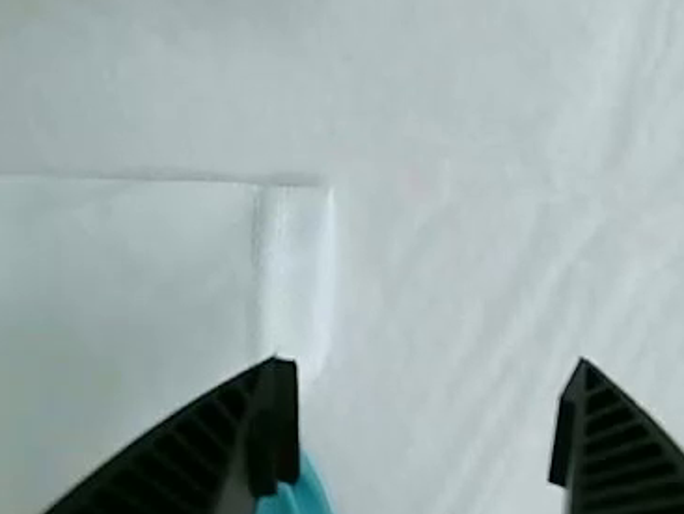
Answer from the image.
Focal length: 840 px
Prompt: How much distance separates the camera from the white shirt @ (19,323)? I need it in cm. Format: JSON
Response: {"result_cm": 20}

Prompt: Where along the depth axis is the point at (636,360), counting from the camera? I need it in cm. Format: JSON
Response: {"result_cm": 21}

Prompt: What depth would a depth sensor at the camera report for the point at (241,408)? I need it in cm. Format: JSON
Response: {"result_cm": 12}

